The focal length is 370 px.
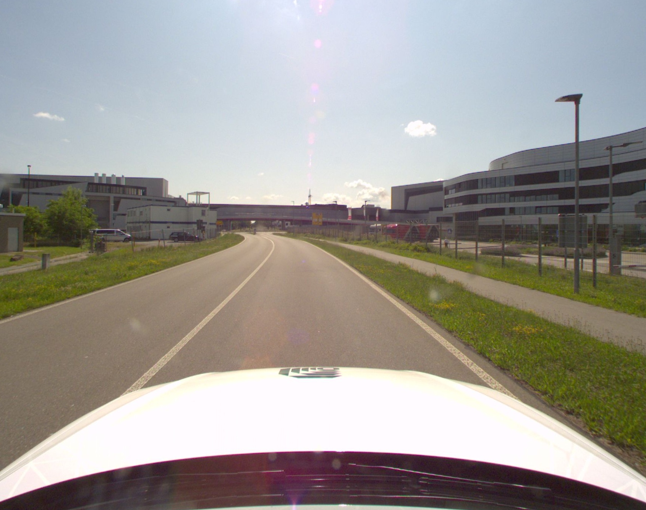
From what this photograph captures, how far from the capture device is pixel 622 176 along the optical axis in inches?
3062

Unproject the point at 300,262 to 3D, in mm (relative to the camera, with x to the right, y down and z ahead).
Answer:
(-1038, 323, 16596)

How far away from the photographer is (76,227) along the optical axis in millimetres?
43877

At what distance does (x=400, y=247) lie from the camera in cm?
2851

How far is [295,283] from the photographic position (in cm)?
1034

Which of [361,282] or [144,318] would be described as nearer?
[144,318]

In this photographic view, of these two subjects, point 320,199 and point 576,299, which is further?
point 320,199

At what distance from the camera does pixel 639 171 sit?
244 ft

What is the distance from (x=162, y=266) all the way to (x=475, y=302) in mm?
11706

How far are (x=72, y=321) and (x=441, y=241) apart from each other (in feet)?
68.8

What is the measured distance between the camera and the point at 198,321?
627 cm

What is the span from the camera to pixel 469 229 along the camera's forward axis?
1947cm

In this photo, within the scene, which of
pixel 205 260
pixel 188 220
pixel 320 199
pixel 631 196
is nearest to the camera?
pixel 205 260

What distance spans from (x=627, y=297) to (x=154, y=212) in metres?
60.1

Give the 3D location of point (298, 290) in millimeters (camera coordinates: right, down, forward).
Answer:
(-614, 854, 9212)

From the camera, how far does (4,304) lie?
7282mm

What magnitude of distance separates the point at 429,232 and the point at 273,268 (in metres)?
14.5

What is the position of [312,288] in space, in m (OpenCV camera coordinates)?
(-0.30, 0.84, 9.56)

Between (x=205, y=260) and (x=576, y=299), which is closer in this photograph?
(x=576, y=299)

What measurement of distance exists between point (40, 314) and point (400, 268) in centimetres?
1098

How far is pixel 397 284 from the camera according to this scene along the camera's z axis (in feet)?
32.6

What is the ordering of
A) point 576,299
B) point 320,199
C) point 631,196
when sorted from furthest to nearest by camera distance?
point 631,196
point 320,199
point 576,299

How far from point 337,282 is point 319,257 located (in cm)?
936
